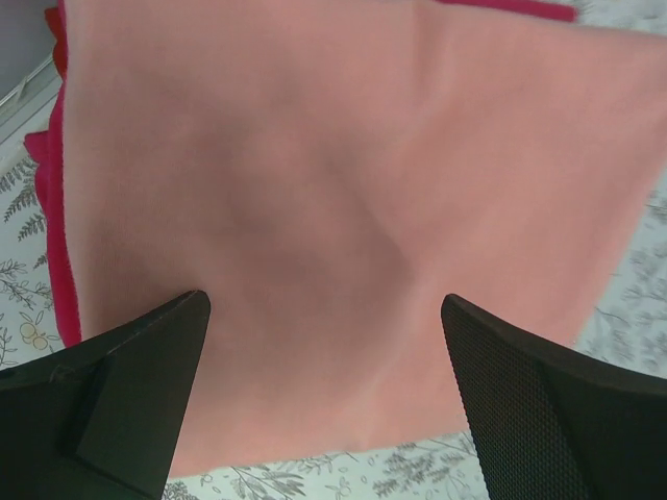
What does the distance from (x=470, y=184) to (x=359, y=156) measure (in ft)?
0.181

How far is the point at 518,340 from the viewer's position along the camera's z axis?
9.8 cm

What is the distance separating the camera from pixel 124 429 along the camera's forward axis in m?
0.091

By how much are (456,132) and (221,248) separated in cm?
10.8

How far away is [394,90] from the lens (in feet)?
0.516

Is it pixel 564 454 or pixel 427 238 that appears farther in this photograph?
pixel 427 238

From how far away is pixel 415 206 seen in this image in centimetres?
17.6

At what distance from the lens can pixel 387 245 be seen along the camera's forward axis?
0.581 feet

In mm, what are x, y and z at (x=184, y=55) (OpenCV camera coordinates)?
(-44, -62, 128)

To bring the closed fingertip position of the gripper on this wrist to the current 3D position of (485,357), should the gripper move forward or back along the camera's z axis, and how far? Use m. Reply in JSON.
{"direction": "back", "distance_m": 0.040}

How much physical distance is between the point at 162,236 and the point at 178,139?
33mm

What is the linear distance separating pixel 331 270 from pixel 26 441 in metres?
0.121

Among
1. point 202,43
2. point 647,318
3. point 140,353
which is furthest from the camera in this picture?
point 647,318

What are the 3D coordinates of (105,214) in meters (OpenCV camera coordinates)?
(-0.069, -0.013, 0.128)

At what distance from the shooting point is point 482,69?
0.166 metres

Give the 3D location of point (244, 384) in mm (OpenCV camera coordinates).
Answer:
(-34, 55, 171)

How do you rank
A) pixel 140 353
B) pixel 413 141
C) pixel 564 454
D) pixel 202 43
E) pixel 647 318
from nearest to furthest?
pixel 564 454
pixel 140 353
pixel 202 43
pixel 413 141
pixel 647 318

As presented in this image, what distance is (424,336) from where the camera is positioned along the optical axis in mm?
195

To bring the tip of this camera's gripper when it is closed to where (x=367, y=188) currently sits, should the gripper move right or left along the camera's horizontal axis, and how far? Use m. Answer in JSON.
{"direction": "right", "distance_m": 0.018}

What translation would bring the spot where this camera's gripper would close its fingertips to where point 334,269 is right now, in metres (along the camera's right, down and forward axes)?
(0.005, -0.012, 0.021)

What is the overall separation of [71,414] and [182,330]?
54 millimetres

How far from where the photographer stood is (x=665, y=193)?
0.279 m

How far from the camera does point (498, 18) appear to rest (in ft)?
0.532

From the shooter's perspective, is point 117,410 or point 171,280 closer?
point 117,410

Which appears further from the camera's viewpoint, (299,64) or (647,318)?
(647,318)

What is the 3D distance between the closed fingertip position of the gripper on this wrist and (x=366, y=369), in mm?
57

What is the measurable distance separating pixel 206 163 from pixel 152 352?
6.6 centimetres
